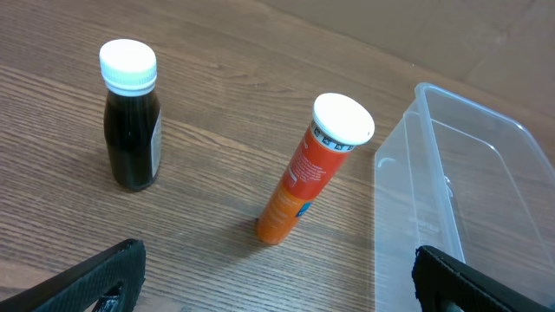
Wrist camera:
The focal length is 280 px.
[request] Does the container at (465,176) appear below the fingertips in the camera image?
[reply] No.
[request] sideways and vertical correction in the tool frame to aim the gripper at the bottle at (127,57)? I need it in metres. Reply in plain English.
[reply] The alignment correction needed for the bottle at (127,57) in the end effector's frame is 0.085 metres to the left and 0.053 metres up.
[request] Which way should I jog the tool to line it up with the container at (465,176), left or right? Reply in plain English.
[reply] Horizontally, the container at (465,176) is offset from the gripper to the right.
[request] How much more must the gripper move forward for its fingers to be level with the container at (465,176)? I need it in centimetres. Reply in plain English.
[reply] To be level with the container at (465,176), the gripper must still advance 24.0 centimetres.
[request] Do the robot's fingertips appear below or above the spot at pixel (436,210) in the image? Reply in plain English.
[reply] In the image, the robot's fingertips are below the spot at pixel (436,210).
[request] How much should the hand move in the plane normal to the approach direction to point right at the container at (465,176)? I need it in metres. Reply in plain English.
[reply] In the gripper's frame, pointing the fingers straight at the container at (465,176) calls for a shift of 0.239 metres to the right and 0.107 metres down.
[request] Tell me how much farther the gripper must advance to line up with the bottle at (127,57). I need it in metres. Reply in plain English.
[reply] Along where the gripper points, the separation between its tips and the bottle at (127,57) is 0.096 metres.
